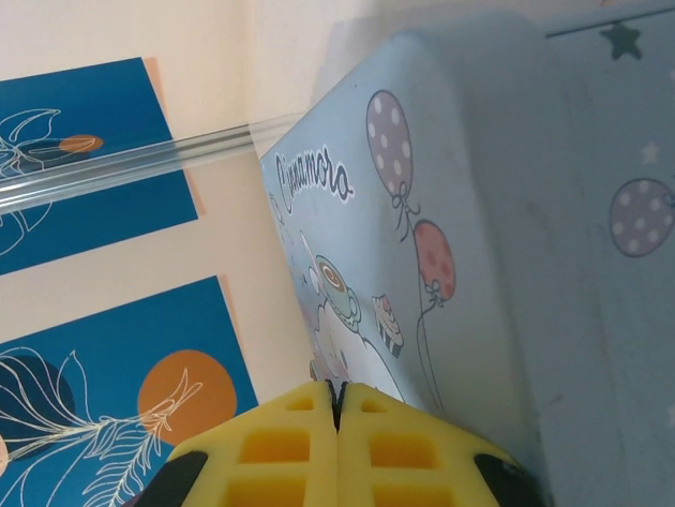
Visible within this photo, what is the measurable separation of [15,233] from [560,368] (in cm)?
85.5

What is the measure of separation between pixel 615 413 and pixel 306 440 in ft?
0.16

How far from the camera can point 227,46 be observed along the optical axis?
1.787 feet

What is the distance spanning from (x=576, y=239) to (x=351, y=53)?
0.714 feet

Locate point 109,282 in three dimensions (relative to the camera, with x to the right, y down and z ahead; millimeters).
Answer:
(-392, 50, 716)

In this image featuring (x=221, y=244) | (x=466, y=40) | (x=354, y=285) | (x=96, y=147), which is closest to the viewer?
(x=466, y=40)

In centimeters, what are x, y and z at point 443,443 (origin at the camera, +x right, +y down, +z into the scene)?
(1.7, 3.0, 6.6)

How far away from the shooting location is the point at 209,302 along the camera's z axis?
2.451 ft

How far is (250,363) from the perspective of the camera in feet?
2.45

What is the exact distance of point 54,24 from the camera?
417 millimetres

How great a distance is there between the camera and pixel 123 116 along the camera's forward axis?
0.61 metres

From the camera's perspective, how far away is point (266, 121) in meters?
0.56

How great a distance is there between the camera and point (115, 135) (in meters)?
0.66

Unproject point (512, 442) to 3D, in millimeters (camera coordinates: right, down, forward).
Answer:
(28, 30, 66)

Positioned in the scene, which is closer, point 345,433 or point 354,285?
point 345,433

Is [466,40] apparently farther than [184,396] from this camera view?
No

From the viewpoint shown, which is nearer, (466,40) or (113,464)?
(466,40)

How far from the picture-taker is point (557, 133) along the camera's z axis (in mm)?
60

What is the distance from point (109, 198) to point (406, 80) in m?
0.79

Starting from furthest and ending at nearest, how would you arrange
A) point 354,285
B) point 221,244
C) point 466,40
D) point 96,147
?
point 221,244 > point 96,147 > point 354,285 > point 466,40

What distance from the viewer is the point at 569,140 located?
6.1 cm

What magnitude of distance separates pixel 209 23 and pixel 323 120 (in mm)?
472

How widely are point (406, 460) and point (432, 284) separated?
0.101ft
